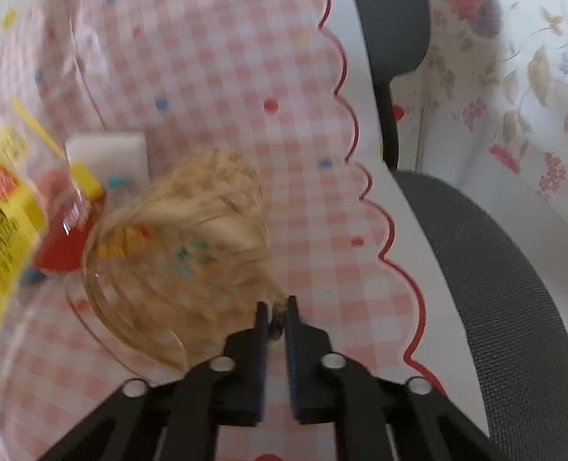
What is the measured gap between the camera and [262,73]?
9.66 inches

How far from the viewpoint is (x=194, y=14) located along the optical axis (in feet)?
0.68

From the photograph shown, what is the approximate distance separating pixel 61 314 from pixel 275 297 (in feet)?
0.59

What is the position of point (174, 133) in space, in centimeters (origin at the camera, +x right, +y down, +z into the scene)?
(-12.2, -11.0, 28.3)

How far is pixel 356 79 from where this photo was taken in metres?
0.24

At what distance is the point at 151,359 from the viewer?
0.436ft

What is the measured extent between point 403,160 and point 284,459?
655 millimetres

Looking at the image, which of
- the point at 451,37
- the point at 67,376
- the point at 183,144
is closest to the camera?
the point at 67,376

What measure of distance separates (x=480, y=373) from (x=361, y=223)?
0.444 feet

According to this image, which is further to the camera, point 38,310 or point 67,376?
point 38,310

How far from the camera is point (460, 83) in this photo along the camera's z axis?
38.0cm

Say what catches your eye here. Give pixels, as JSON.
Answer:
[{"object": "grey chair", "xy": [513, 299]}, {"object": "woven bamboo basket", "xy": [183, 254]}]

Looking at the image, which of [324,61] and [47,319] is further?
[324,61]

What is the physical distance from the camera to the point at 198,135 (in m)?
0.28

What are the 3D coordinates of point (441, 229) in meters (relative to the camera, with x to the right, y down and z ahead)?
(0.115, -0.002, 0.181)

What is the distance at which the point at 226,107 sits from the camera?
0.27 metres

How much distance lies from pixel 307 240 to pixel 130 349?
0.464 ft

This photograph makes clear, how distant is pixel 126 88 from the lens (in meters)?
0.24
